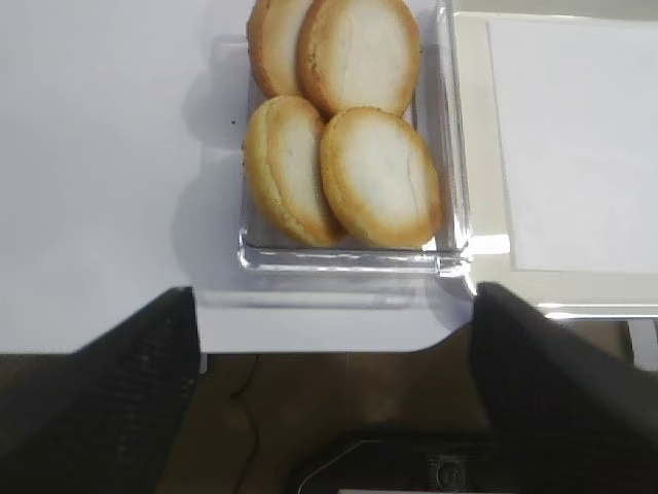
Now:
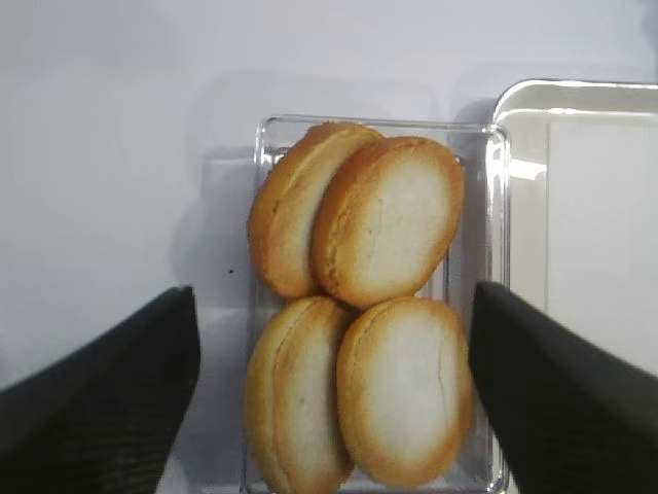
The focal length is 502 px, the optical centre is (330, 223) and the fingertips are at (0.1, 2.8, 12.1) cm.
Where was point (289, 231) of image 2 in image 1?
[279, 33]
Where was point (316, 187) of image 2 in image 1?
[300, 5]
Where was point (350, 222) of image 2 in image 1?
[326, 27]
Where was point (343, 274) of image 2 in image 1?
[323, 71]
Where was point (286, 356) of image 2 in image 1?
[277, 113]
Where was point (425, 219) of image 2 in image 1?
[389, 58]
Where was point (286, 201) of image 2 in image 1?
[277, 2]
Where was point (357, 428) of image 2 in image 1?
[337, 176]
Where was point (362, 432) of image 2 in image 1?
[341, 180]
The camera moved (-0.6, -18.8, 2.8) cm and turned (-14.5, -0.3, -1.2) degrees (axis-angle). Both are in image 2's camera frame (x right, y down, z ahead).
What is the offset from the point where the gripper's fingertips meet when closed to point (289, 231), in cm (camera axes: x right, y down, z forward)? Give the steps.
Match in image 1: (279, 33)
Lens distortion: small
With the camera's turn undone = (279, 33) rotated by (14.5, 0.3, 1.2) degrees = (280, -133)
Parallax in y = -133 - 231 = -364 px
Pixels from centre = -133 - 223 = -356 px
Depth = (focal length · move down - pixels from centre · move ahead) / parallax = (502 · (-18.8) - (-356) · 2.8) / (-364) = (-9437.6 - (-996.8)) / (-364) = -8440.8 / (-364) = 23.2 cm
Right of the camera = (x - centre x) · depth / focal length = (289 - 330) · 23.2 / 502 = -1.9 cm
Down from the camera = (y - centre y) · depth / focal length = (231 - 223) · 23.2 / 502 = 0.4 cm
From the fingertips = (right, down, depth) - fingertips = (-1.9, 0.4, 23.2) - (0.1, 2.8, 12.1) = (-2.0, -2.4, 11.1) cm
Between the fingers? no
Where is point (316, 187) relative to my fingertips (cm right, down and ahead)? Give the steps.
Match in image 1: (300, 5)
Lens distortion: small
With the camera's turn undone = (300, 5) rotated by (14.5, 0.3, 1.2) degrees = (305, -169)
Parallax in y = -169 - 187 = -356 px
Pixels from centre = -169 - 223 = -392 px
Depth = (focal length · move down - pixels from centre · move ahead) / parallax = (502 · (-18.8) - (-392) · 2.8) / (-356) = (-9437.6 - (-1097.6)) / (-356) = -8340 / (-356) = 23.4 cm
Right of the camera = (x - centre x) · depth / focal length = (316 - 330) · 23.4 / 502 = -0.7 cm
Down from the camera = (y - centre y) · depth / focal length = (187 - 223) · 23.4 / 502 = -1.7 cm
From the fingertips = (right, down, depth) - fingertips = (-0.7, -1.7, 23.4) - (0.1, 2.8, 12.1) = (-0.8, -4.5, 11.3) cm
Between the fingers? no
